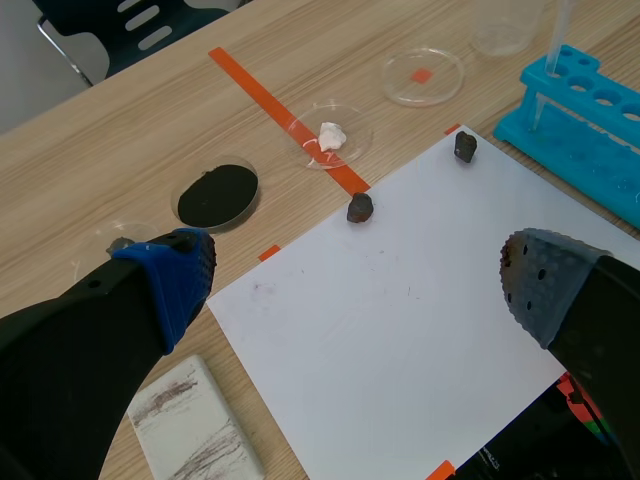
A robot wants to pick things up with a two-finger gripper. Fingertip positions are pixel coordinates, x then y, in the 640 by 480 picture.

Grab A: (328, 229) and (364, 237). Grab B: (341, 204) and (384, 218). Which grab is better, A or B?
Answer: B

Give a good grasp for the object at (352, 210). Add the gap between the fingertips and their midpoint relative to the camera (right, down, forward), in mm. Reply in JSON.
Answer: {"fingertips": [[340, 207], [383, 217]], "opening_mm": 40, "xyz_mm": [34, -31, 347]}

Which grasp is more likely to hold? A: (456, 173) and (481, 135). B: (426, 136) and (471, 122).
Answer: A

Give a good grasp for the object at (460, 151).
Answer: [[442, 149], [487, 154]]

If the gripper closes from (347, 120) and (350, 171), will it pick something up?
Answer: No

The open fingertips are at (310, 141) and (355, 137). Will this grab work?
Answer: Yes

